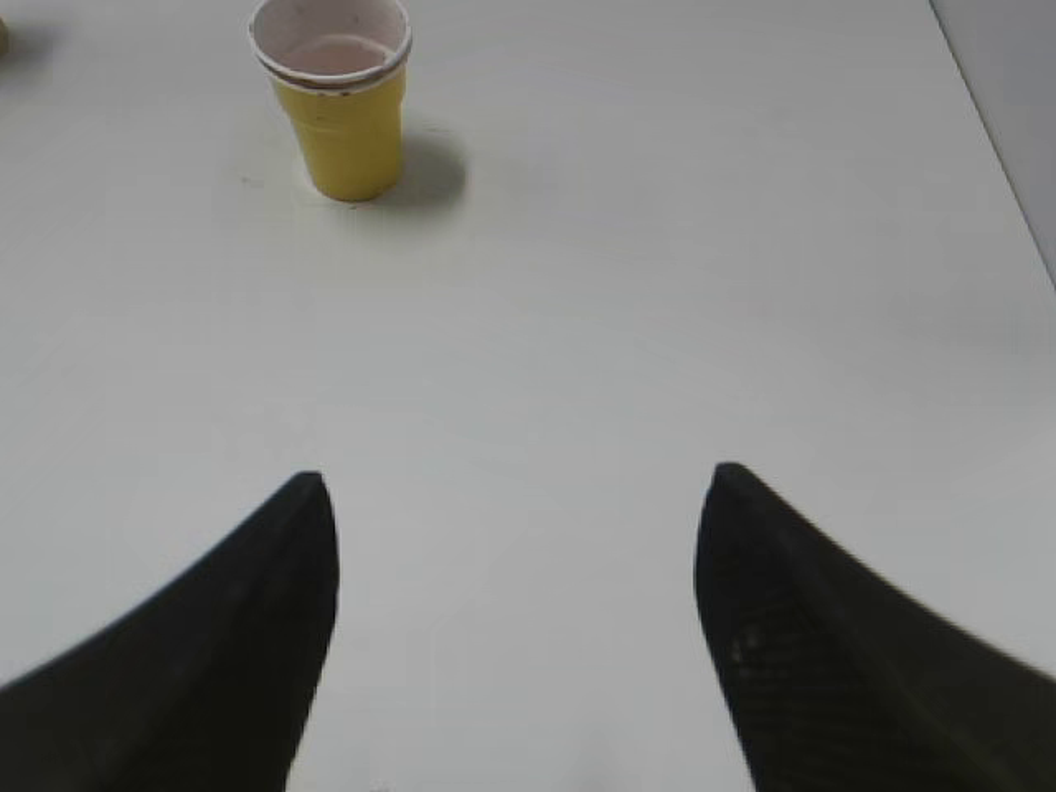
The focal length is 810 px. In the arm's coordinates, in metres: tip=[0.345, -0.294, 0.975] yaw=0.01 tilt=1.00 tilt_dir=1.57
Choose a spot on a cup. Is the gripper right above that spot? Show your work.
Cup: at (334, 94)
Where the gripper would land: (507, 739)
Error right in the picture ≈ -0.073 m
Error up in the picture ≈ 0.240 m
Picture right, in the arm's axes = (cos(yaw), sin(yaw)) = (cos(0.01), sin(0.01)) = (1.000, 0.010)
Picture up, in the arm's axes = (-sin(yaw), cos(yaw)) = (-0.010, 1.000)
Move = error right · picture right + error up · picture up = -0.073 · (1.000, 0.010) + 0.240 · (-0.010, 1.000) = (-0.075, 0.239) m
Target = tip + move = (0.345, -0.294) + (-0.075, 0.239) = (0.270, -0.055) m
Length of the move = √((-0.075)² + 0.239²) = 0.250 m
Lined up (within 0.02 m)? 0.250 ≥ 0.02, so no
